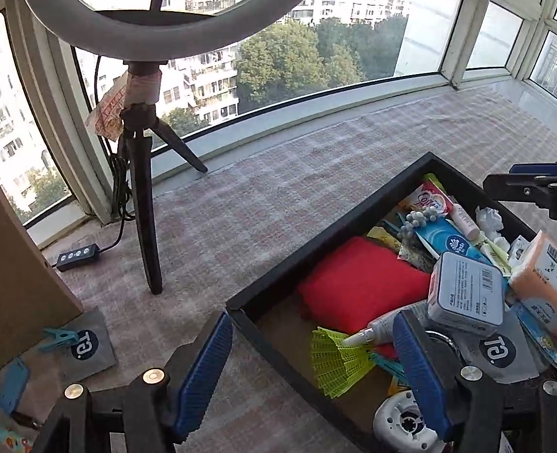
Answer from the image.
**Question:** How much distance separates the camera from point (506, 122)?
**Answer:** 587 mm, roughly.

**Question:** What depth would a depth sensor at the camera report for point (453, 257)?
**Answer:** 232 mm.

**Question:** Is a checked cloth in the frame? Return a boolean.
**Answer:** True

**Question:** How far would I have to move to get from point (87, 114) to the grey foil sachet at (86, 344) in a straight line?
**Answer:** The distance is about 253 mm.

